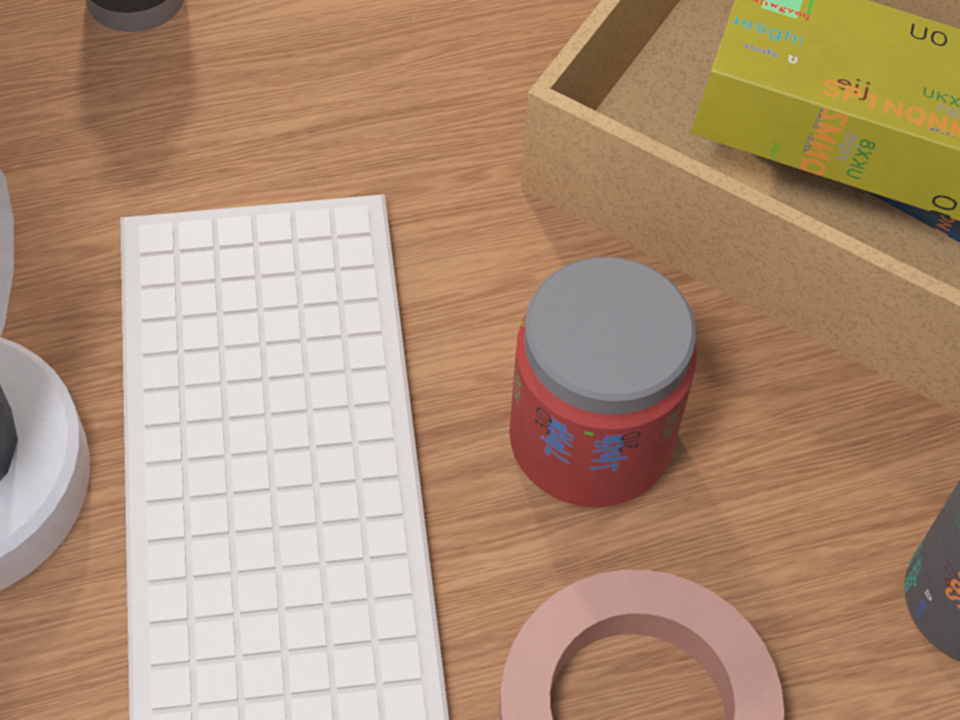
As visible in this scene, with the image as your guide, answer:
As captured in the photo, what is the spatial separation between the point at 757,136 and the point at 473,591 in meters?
0.247

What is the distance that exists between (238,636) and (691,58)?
1.307 ft

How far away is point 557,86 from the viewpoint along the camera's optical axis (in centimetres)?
77.0

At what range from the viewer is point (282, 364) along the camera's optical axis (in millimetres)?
747

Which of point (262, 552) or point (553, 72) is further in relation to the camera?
point (553, 72)

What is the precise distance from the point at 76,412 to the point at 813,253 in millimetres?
339

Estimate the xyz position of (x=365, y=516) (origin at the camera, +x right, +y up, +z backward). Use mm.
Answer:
(-50, -69, -712)

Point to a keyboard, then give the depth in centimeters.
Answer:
(272, 470), 72.2 centimeters

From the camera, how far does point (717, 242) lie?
2.513 ft

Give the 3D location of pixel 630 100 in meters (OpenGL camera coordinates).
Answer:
(0.079, 0.137, -0.852)

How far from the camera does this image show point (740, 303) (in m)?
0.792

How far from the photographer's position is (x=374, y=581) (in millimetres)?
693

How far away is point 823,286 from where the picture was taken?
2.449ft

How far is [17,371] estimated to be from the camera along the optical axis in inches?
28.40

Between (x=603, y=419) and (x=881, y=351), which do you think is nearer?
(x=603, y=419)

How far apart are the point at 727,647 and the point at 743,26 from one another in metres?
0.288

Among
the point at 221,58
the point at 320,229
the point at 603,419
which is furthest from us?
the point at 221,58

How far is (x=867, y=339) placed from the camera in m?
0.758
